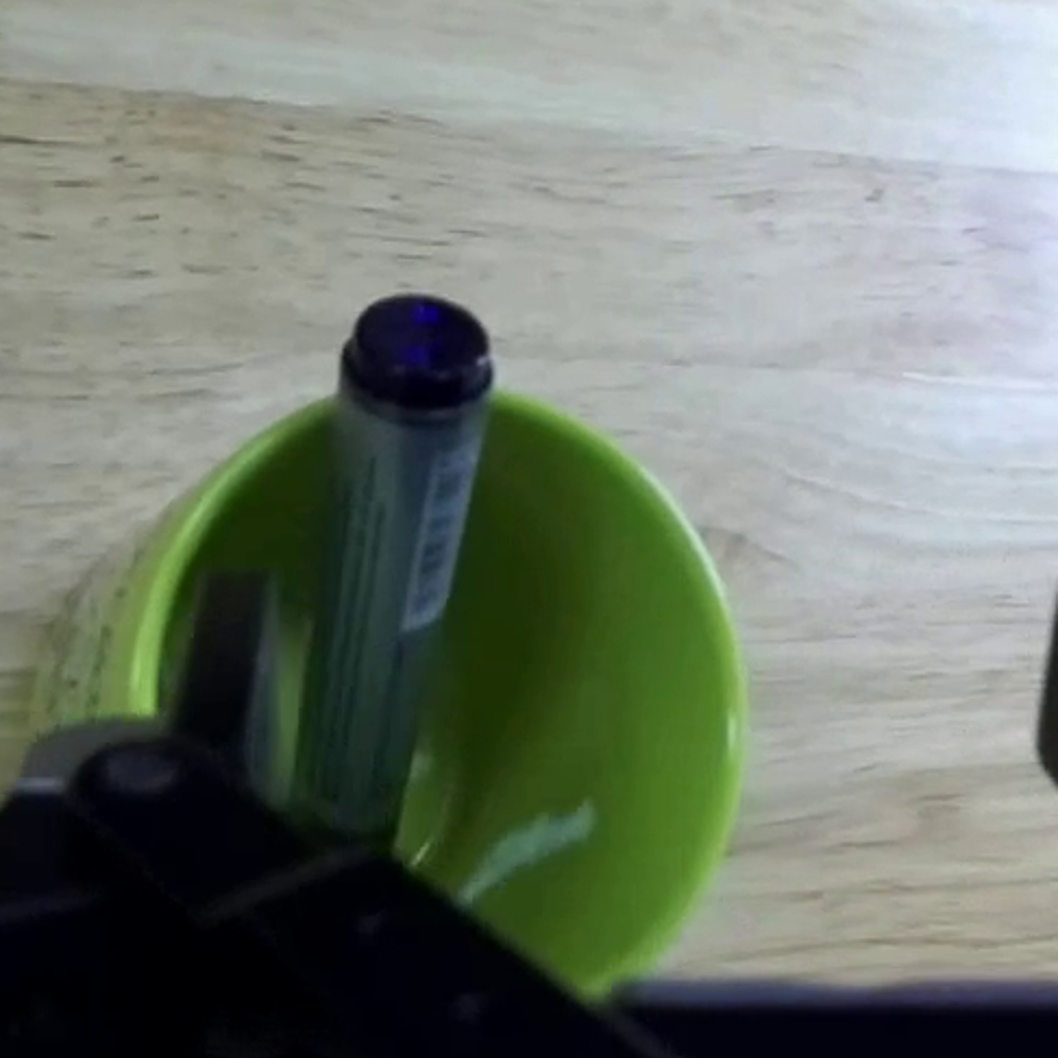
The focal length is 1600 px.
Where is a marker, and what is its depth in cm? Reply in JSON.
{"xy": [421, 355], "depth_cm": 18.9}
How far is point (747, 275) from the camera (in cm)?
35.0
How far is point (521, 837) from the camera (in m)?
0.253
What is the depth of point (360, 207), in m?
0.321
